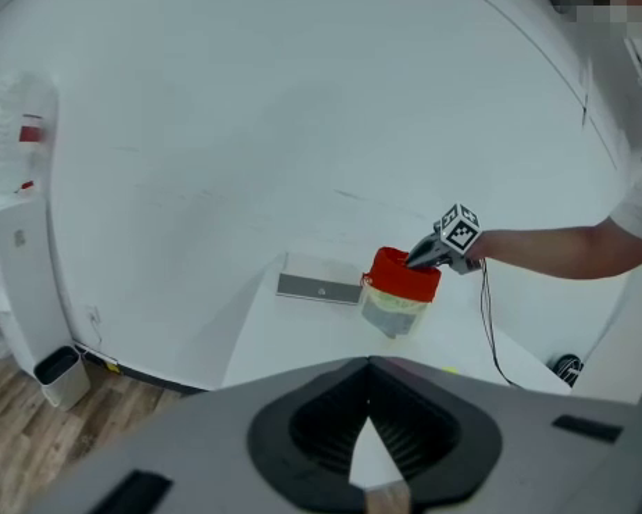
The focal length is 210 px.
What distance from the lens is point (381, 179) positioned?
24.93 inches

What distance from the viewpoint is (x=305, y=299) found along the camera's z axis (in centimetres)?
59.3

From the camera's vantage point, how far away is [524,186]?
2.086 feet

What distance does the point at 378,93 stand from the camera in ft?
1.792

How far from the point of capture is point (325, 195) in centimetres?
64.7

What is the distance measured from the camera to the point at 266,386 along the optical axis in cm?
8.0

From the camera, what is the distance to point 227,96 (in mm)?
541

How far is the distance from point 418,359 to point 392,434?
0.428m

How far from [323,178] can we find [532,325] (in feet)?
5.064

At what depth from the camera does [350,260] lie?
2.348 feet

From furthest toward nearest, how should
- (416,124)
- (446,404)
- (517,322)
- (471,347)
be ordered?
(517,322) > (416,124) > (471,347) > (446,404)

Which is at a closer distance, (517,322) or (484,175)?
(484,175)

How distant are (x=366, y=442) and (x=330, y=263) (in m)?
0.517

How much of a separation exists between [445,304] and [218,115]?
41.58 inches

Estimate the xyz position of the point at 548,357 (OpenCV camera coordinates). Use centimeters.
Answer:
(191.3, 91.8, 104.3)

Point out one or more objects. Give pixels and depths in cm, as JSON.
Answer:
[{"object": "flat grey box", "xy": [321, 286], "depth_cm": 58.6}, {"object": "container", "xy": [400, 277], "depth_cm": 45.0}]

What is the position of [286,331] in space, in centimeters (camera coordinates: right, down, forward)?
(-7.8, 16.2, 45.2)

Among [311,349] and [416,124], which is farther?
[416,124]
